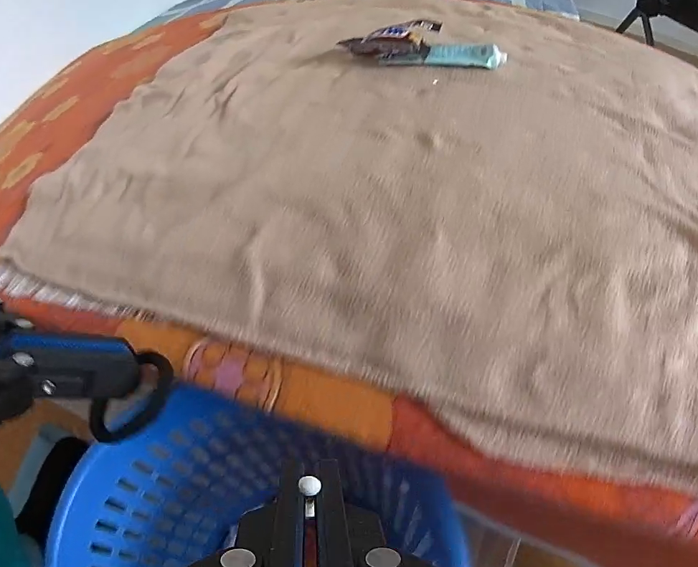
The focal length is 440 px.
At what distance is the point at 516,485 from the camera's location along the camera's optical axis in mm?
155

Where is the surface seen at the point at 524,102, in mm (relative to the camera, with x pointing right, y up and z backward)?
(134, 142, -301)

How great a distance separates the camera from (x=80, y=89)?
1.856ft

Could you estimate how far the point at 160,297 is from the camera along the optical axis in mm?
230

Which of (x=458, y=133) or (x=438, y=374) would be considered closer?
(x=438, y=374)

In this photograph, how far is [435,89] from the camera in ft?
1.05

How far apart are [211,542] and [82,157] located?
0.40 m

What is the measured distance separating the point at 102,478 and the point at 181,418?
70 millimetres

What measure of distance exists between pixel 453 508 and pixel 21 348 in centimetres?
20.3

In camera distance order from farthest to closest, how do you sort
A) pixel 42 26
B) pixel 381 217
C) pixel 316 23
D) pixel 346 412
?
pixel 42 26 > pixel 316 23 > pixel 381 217 > pixel 346 412

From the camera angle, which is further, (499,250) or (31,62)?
(31,62)

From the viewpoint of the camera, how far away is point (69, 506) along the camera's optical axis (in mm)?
209

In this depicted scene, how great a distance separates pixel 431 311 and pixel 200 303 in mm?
117

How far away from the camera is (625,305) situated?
0.19 metres

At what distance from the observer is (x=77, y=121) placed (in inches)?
18.17

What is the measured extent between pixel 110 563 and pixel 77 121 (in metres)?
0.51

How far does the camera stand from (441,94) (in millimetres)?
314

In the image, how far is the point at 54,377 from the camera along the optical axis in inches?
4.86

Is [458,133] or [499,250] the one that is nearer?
[499,250]

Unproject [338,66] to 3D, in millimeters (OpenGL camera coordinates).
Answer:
(-6, 197, -365)

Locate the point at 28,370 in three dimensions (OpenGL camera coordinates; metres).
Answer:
(-0.105, -0.025, -0.115)

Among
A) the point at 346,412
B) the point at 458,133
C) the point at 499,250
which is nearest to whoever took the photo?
the point at 346,412

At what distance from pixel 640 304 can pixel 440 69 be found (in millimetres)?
253
